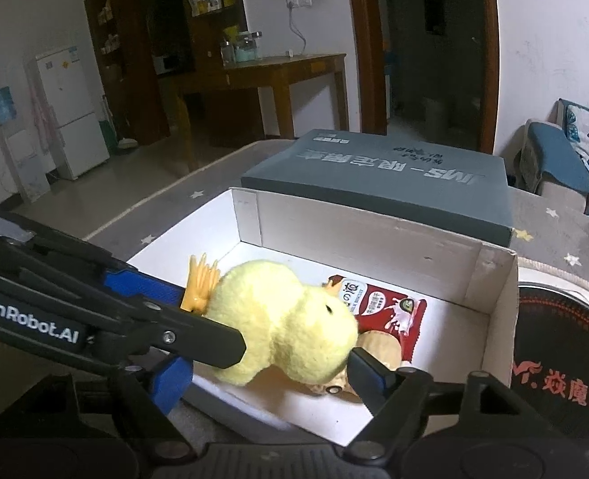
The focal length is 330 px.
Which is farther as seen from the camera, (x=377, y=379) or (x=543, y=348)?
(x=543, y=348)

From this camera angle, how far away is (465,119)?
9.215 ft

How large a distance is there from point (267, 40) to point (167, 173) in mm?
1297

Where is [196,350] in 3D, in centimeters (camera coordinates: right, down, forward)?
(-3.8, 4.3, 12.2)

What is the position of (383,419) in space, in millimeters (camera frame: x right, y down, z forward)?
(21, 40, 65)

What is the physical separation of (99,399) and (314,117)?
234.3 cm

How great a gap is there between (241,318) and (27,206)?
3681mm

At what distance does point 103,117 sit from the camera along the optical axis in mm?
3166

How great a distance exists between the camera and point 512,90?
1.403 m

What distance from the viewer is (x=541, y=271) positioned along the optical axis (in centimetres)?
28.5

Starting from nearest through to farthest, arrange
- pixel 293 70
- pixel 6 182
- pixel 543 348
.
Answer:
pixel 543 348
pixel 293 70
pixel 6 182

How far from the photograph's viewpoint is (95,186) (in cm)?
260.4

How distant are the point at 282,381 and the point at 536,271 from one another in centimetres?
28.6

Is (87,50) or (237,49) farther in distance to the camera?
(87,50)

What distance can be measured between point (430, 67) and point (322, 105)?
1773 millimetres

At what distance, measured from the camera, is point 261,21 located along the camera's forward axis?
6.437 ft

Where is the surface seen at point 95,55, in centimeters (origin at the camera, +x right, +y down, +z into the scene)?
(-222.7, -222.3, 293.1)

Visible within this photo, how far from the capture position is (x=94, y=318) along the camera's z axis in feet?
0.290

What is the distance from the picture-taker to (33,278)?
0.249 ft

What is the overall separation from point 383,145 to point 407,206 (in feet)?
0.521

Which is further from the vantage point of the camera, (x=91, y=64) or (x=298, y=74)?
(x=91, y=64)

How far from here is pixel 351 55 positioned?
183.9 cm

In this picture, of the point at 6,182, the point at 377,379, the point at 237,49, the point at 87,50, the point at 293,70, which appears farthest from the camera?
the point at 87,50
